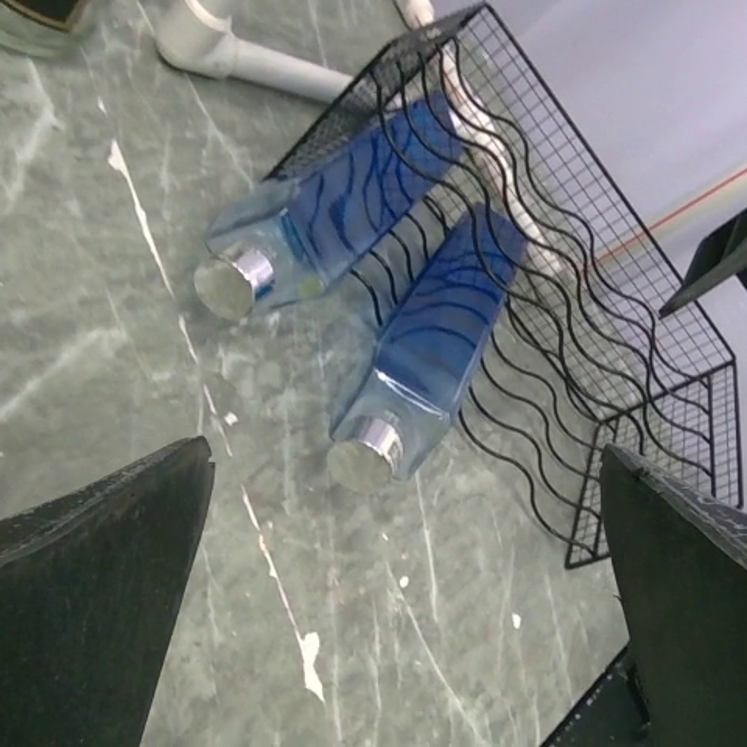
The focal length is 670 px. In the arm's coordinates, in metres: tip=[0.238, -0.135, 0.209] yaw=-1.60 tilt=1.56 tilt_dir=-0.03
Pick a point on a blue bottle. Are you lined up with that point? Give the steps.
Blue bottle: pixel (307, 224)
Going straight down, the gripper lands at: (61, 646)
Error right in the image ≈ 0.026 m
Error up in the image ≈ 0.208 m
Image right, in the arm's axes = (cos(yaw), sin(yaw)) = (cos(-1.60), sin(-1.60)) = (-0.029, -1.000)
Image up, in the arm's axes = (-sin(yaw), cos(yaw)) = (1.000, -0.029)
Move = error right × image right + error up × image up = 0.026 × (-0.029, -1.000) + 0.208 × (1.000, -0.029) = (0.207, -0.032) m
New position = tip + move = (0.238, -0.135) + (0.207, -0.032) = (0.445, -0.167) m
Length of the move = √(0.207² + (-0.032)²) = 0.209 m
Lined up (within 0.02 m)? 0.209 ≥ 0.02, so no
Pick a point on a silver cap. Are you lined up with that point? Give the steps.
Silver cap: pixel (366, 452)
Going straight down, the gripper lands at: (61, 646)
Error right in the image ≈ 0.086 m
Error up in the image ≈ 0.098 m
Image right, in the arm's axes = (cos(yaw), sin(yaw)) = (cos(-1.60), sin(-1.60)) = (-0.029, -1.000)
Image up, in the arm's axes = (-sin(yaw), cos(yaw)) = (1.000, -0.029)
Move = error right × image right + error up × image up = 0.086 × (-0.029, -1.000) + 0.098 × (1.000, -0.029) = (0.096, -0.089) m
New position = tip + move = (0.238, -0.135) + (0.096, -0.089) = (0.334, -0.224) m
Length of the move = √(0.096² + (-0.089)²) = 0.131 m
Lined up (within 0.02 m)? 0.131 ≥ 0.02, so no
